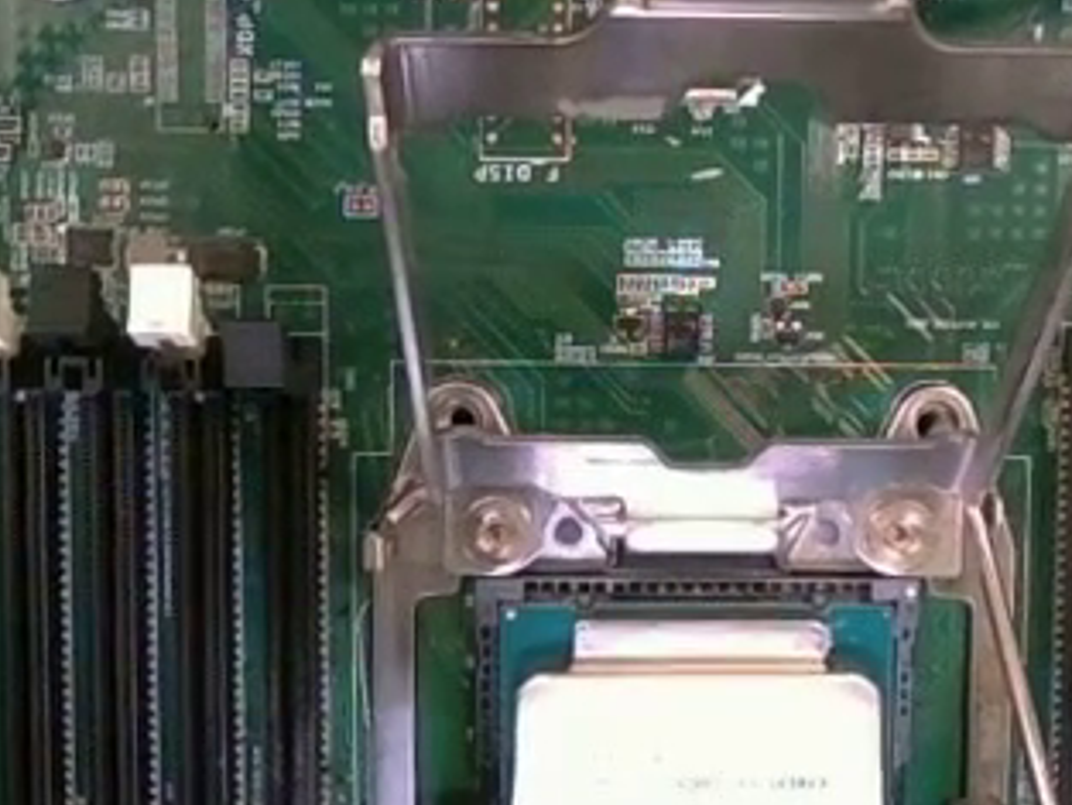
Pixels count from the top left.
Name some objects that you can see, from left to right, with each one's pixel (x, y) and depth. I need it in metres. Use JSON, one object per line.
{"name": "silver screw", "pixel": [501, 525], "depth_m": 0.154}
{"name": "silver screw", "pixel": [899, 532], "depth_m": 0.154}

